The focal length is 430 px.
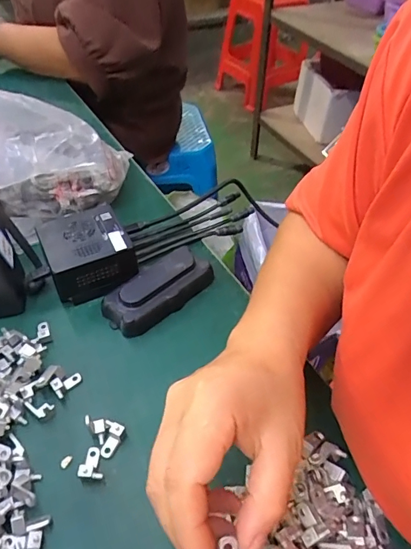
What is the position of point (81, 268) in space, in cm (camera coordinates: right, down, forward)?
(-11.1, -0.5, 38.5)

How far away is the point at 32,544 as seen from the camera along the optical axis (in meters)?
0.267

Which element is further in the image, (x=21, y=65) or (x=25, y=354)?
(x=21, y=65)

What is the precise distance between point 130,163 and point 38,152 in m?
0.152

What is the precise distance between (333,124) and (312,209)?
116.8cm

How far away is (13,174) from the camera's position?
1.313 feet

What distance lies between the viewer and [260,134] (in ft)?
5.249

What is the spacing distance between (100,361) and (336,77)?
117.2cm

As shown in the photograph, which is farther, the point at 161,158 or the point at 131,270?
the point at 161,158

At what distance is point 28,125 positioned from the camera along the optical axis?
41.8cm

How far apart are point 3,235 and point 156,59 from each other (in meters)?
0.517

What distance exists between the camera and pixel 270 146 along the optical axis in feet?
5.408

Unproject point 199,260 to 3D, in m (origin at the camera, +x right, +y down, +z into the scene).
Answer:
(-0.006, -0.014, 0.420)

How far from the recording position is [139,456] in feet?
1.033

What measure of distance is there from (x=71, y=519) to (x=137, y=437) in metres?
0.067

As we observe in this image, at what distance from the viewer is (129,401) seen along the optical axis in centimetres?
34.2

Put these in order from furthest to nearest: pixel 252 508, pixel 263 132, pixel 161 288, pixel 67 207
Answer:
pixel 263 132, pixel 67 207, pixel 161 288, pixel 252 508

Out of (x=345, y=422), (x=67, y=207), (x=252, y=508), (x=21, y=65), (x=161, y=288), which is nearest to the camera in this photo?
(x=252, y=508)

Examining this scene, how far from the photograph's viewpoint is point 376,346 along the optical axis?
236 millimetres

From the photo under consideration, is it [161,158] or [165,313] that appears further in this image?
[161,158]

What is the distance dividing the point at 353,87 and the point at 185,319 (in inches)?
43.32

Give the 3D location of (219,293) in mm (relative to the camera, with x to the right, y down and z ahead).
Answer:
(13, 19, 420)

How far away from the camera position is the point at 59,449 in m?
0.317
